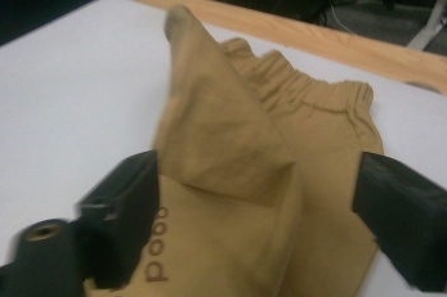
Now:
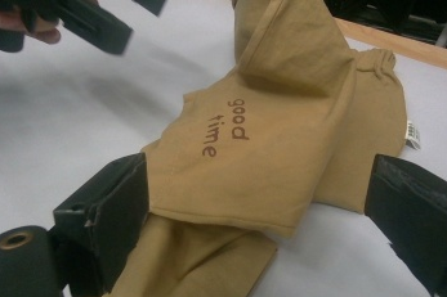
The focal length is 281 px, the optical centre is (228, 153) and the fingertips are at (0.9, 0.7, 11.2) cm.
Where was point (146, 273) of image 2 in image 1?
out of view
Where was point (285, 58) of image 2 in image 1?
[202, 169]
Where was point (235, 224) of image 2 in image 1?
out of view
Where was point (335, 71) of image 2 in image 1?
[272, 179]
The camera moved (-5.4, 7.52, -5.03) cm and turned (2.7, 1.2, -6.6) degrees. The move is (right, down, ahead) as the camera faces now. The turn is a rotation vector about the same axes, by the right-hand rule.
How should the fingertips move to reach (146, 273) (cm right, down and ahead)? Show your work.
In image 1: out of view, so can't triangulate
Depth by eye: about 15.2 cm
Right of the camera = (x - centre x) * depth / focal length = (146 - 228) * 15.2 / 281 = -4.4 cm
Down from the camera = (y - centre y) * depth / focal length = (273 - 153) * 15.2 / 281 = 6.5 cm
From the fingertips = (right, down, depth) - fingertips = (-4.4, 6.5, 15.2) - (0.9, 0.7, 11.2) = (-5.3, 5.8, 4.0) cm
Between the fingers? no
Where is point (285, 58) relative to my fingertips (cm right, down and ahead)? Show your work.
In image 1: (202, 169)
Lens distortion: small
Without the rotation = (202, 169) rotated by (-2.7, -1.2, 6.6) degrees = (194, 179)
Shift in y = 179 - 58 = 121 px
Pixels from centre = 179 - 153 = 26 px
Depth = (focal length * move down - pixels from centre * move ahead) / shift = (281 * 7.52 - 26 * (-5.03)) / 121 = (2113.12 - (-130.78)) / 121 = 2243.9 / 121 = 18.5 cm
Right of the camera = (x - centre x) * depth / focal length = (285 - 228) * 18.5 / 281 = 3.8 cm
Down from the camera = (y - centre y) * depth / focal length = (58 - 153) * 18.5 / 281 = -6.3 cm
From the fingertips = (right, down, depth) - fingertips = (3.8, -6.3, 18.5) - (0.9, 0.7, 11.2) = (2.9, -7.0, 7.3) cm
Between the fingers? no
